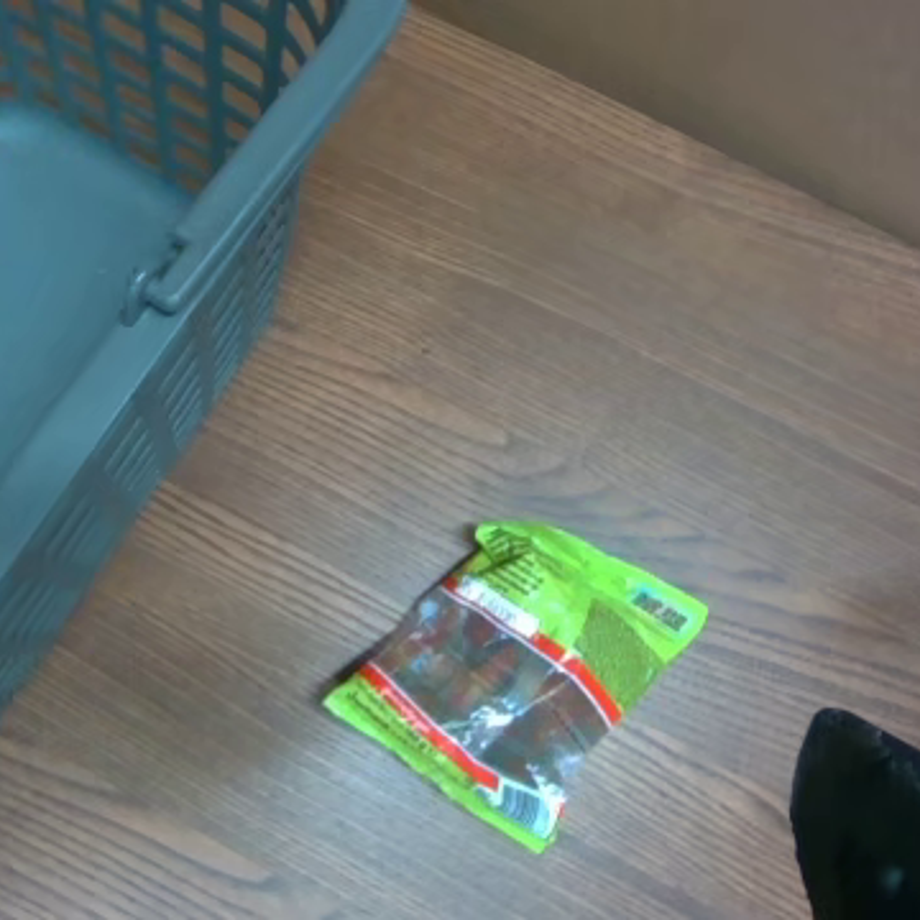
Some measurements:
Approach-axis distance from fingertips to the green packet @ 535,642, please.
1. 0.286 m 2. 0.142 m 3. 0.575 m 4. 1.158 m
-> 1. 0.286 m
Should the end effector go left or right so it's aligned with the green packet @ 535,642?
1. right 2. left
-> 1. right
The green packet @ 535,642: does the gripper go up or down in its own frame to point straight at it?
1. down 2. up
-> 1. down
